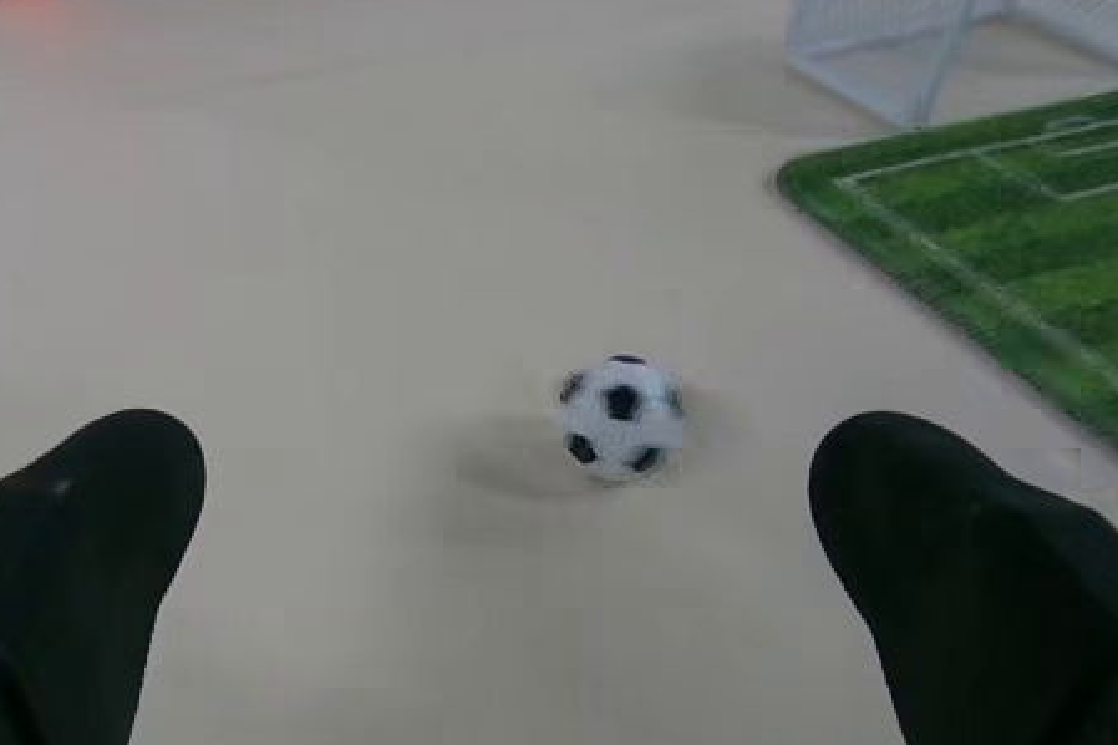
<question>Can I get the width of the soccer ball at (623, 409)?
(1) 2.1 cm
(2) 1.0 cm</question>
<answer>(1)</answer>
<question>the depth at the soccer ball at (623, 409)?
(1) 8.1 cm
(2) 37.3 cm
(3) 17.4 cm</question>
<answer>(3)</answer>
